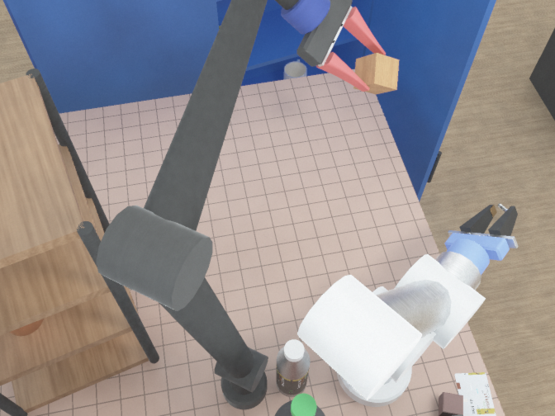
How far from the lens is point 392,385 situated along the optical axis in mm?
973

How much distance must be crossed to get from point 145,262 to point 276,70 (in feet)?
5.147

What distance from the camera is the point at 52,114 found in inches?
32.86

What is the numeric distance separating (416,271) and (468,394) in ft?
0.979

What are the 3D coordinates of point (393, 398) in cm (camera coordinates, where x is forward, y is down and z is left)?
(96.4, 31.1, -18.9)

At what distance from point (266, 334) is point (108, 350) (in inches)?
10.94

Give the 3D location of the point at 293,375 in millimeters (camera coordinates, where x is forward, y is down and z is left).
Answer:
(896, 256, -24)

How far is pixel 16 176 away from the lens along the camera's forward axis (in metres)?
0.687

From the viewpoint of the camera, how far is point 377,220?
46.63 inches

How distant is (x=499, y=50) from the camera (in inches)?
104.85

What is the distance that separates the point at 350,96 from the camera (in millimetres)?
1366

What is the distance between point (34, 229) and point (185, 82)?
92.6 cm

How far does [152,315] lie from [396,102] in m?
0.883

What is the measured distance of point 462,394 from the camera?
3.277ft

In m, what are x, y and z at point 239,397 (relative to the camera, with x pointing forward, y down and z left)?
(0.960, 0.310, 0.062)

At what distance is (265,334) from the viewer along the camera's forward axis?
41.50 inches

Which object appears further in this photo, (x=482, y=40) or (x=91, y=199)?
(x=482, y=40)

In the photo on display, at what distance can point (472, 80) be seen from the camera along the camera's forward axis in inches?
100.92

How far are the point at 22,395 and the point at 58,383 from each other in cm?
6.0
